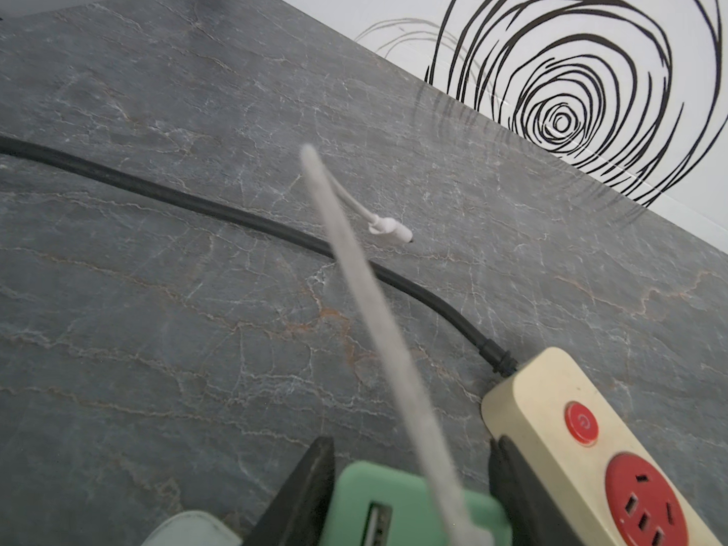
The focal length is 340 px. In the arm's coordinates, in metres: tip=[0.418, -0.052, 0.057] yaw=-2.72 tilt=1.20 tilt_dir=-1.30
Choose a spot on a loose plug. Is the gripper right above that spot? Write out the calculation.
Loose plug: at (394, 230)
Where the gripper would land: (362, 481)
Error right in the picture ≈ 0.007 m
Error up in the picture ≈ 0.128 m
Picture right, in the arm's axes = (cos(yaw), sin(yaw)) = (cos(-2.72), sin(-2.72)) = (-0.912, -0.409)
Picture up, in the arm's axes = (-sin(yaw), cos(yaw)) = (0.409, -0.912)
Move = error right × picture right + error up × picture up = 0.007 × (-0.912, -0.409) + 0.128 × (0.409, -0.912) = (0.046, -0.120) m
Goal = tip + move = (0.418, -0.052) + (0.046, -0.120) = (0.464, -0.172) m
Length of the move = √(0.046² + (-0.120)²) = 0.129 m
Lined up (within 0.02 m)? 0.129 ≥ 0.02, so no
